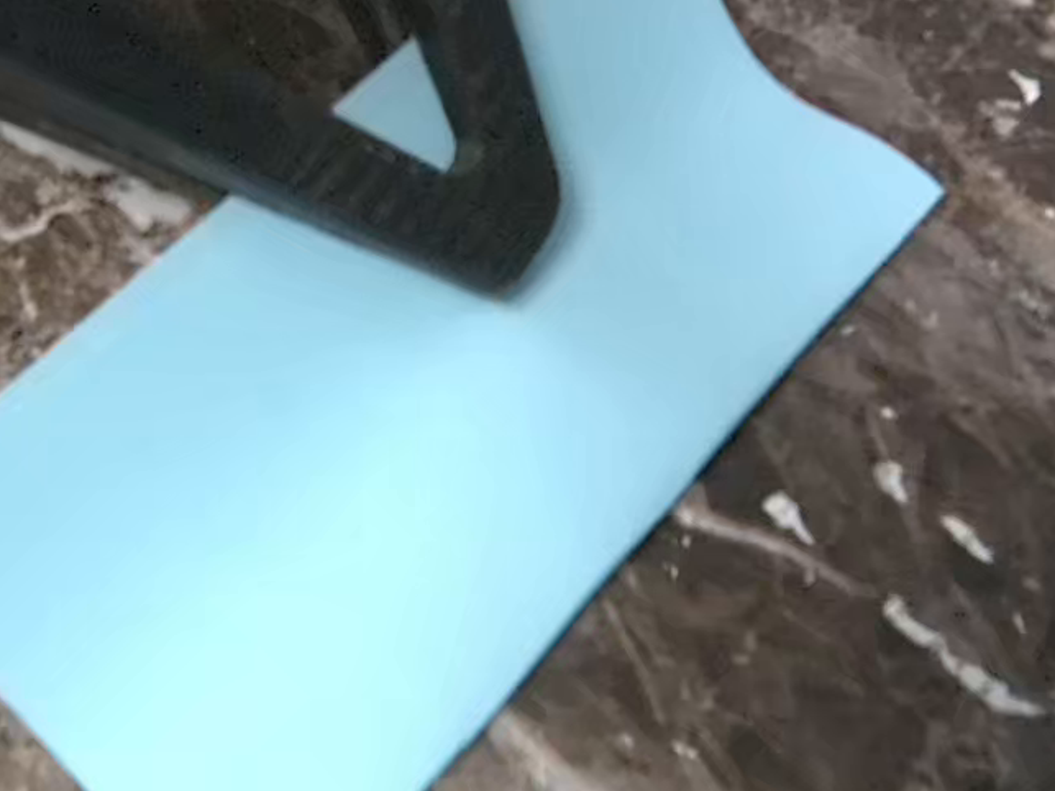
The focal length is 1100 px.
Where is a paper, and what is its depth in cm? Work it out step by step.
Pixel: (255, 545)
Endpoints: (54, 753), (781, 89)
Span in pixels = √((781 − 54)² + (753 − 89)²) = 985 px
Actual span ≈ 12.2 cm
Depth = focal length × actual span / span in pixels = 1100 × 12.2 / 985 = 13.6 cm
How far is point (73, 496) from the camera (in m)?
0.129
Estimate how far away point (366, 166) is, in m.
0.113
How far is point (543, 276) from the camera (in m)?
0.141
